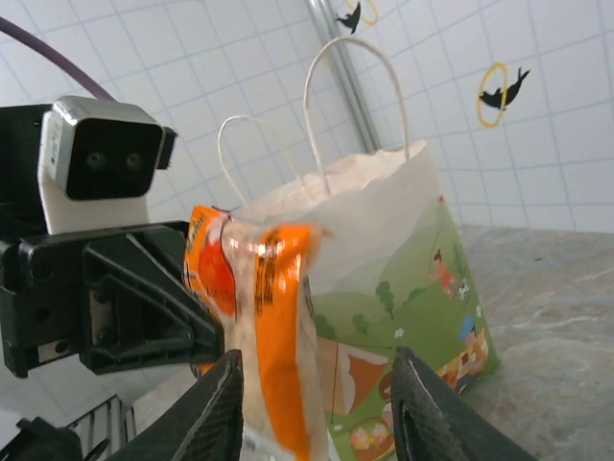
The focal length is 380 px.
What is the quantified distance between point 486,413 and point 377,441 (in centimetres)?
11.3

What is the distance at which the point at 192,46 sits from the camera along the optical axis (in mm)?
726

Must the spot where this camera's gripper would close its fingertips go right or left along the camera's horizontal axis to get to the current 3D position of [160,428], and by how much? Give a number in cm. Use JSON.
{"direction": "left", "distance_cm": 2.6}

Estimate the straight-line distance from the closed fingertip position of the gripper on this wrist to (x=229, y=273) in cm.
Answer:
5.7

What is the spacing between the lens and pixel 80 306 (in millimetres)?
181

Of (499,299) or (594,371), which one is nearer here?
(594,371)

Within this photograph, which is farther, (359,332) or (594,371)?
(594,371)

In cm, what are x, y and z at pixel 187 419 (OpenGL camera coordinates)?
(-2.0, -3.1, -6.1)

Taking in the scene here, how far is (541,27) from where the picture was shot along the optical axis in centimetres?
52.5

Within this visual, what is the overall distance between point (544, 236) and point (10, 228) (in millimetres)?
688

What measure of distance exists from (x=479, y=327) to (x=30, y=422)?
47.0 cm

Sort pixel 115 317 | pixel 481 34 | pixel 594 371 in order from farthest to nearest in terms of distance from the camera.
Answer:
1. pixel 481 34
2. pixel 594 371
3. pixel 115 317

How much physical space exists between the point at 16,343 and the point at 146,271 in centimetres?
6.8

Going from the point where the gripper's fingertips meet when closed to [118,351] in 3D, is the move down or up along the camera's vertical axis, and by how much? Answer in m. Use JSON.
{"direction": "down", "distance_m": 0.022}

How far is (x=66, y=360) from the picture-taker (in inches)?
25.87

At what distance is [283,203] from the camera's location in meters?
0.439

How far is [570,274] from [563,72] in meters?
0.285

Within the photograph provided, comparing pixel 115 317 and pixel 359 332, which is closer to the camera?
pixel 115 317

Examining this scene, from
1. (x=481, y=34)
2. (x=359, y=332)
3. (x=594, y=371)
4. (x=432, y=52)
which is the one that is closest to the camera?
(x=359, y=332)

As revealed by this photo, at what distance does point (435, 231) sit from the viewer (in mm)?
335

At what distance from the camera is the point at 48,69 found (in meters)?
0.623

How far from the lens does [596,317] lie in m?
0.418

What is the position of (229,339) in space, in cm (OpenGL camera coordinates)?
(-3.2, -4.2, -14.7)

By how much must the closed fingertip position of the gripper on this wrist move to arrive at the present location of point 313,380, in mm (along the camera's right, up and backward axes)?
(-1, -17, -35)

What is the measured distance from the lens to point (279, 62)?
814mm

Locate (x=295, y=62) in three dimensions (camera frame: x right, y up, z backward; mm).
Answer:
(-33, 373, -831)

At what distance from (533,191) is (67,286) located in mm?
699
